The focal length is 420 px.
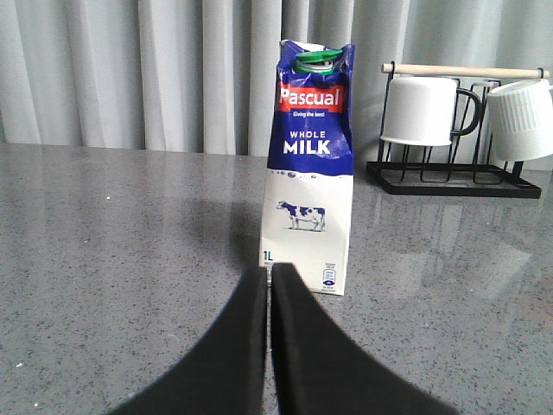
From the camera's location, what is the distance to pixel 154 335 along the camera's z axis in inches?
11.59

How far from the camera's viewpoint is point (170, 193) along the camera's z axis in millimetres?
561

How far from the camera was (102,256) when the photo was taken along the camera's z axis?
1.299 ft

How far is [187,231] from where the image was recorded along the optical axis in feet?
1.49

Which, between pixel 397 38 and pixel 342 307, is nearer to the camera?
pixel 342 307

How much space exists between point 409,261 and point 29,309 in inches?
12.91

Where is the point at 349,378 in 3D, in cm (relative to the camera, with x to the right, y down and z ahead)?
(1.1, 2.9, 6.6)

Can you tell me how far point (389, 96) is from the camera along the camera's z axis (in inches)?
22.92

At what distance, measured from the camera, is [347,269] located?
0.39m

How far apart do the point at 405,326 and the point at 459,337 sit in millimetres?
37

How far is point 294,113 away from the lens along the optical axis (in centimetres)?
30.5

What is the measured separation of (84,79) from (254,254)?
49.5 centimetres

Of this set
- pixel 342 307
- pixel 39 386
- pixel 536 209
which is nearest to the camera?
pixel 39 386

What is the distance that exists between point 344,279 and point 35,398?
0.22 m

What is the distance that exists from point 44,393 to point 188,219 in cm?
25.3

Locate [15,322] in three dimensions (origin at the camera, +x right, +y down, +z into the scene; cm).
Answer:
(-18.6, 9.5, 30.4)

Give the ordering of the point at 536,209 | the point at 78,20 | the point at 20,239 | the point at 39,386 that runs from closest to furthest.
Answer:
the point at 39,386
the point at 20,239
the point at 536,209
the point at 78,20

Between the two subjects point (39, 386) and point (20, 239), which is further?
point (20, 239)

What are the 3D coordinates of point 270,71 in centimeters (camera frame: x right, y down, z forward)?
(-1.2, -19.6, 71.0)

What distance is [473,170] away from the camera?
2.305 feet

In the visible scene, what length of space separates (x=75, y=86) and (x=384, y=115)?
52.0 centimetres

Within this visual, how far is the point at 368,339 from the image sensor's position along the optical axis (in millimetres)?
301

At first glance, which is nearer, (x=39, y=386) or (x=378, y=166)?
(x=39, y=386)
